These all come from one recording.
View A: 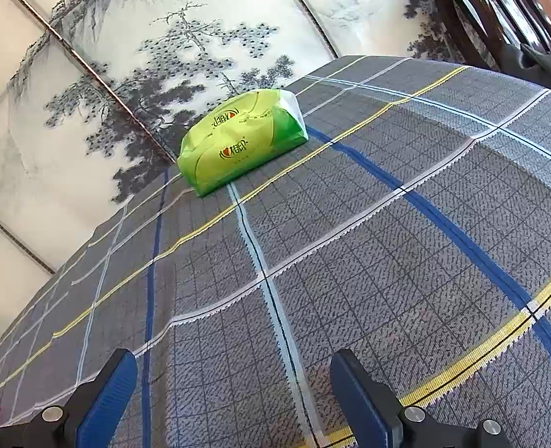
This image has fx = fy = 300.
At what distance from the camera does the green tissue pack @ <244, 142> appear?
about 289mm

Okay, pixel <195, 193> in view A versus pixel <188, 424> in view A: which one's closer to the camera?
pixel <188, 424> in view A

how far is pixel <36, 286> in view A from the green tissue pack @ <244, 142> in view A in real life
about 855mm

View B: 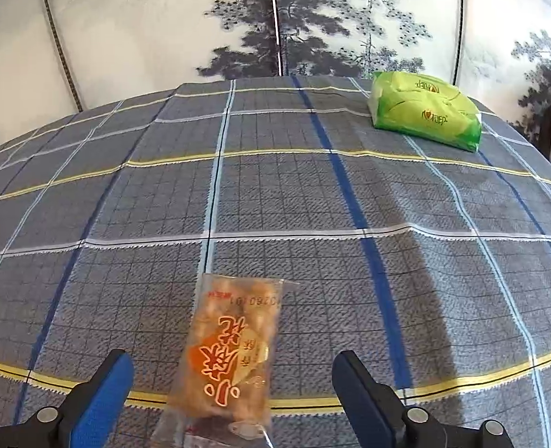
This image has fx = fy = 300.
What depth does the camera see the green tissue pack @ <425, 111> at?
about 290mm

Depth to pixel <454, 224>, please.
about 210mm

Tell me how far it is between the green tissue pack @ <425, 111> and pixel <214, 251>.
about 276mm

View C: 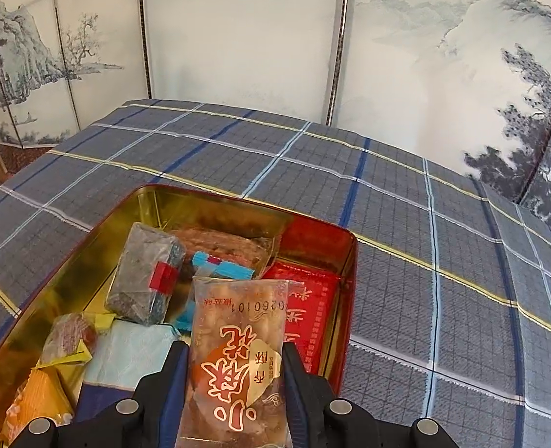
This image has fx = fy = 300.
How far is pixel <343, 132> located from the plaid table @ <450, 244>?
about 278mm

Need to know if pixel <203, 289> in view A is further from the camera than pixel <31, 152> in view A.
no

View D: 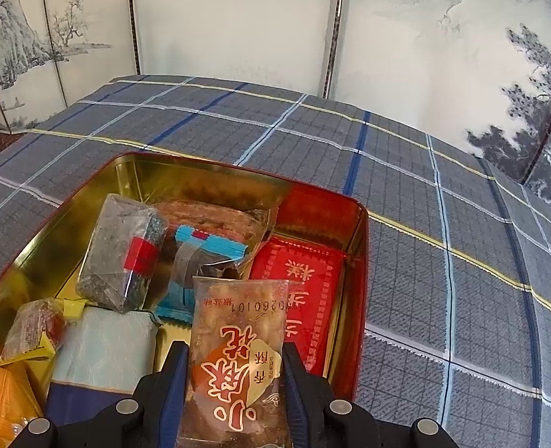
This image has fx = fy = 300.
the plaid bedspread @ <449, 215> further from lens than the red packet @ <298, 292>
yes

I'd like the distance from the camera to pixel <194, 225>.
about 183mm

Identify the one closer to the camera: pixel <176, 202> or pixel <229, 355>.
pixel <229, 355>

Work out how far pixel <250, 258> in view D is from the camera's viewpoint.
about 171mm

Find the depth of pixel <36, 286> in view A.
about 696mm

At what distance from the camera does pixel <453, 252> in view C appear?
about 290mm

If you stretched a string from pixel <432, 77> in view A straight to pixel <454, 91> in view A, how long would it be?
about 54mm

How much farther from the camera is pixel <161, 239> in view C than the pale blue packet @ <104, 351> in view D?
62mm

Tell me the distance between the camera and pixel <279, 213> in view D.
about 202mm

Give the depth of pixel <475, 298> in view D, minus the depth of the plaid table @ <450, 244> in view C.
-97mm

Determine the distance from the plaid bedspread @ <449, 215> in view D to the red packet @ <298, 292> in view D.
about 211mm

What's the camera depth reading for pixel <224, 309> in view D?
about 122mm

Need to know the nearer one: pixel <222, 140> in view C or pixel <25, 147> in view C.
pixel <222, 140> in view C

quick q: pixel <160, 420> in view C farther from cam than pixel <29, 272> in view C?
no

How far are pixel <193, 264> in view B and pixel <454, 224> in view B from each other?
about 200mm

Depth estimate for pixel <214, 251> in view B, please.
about 188mm

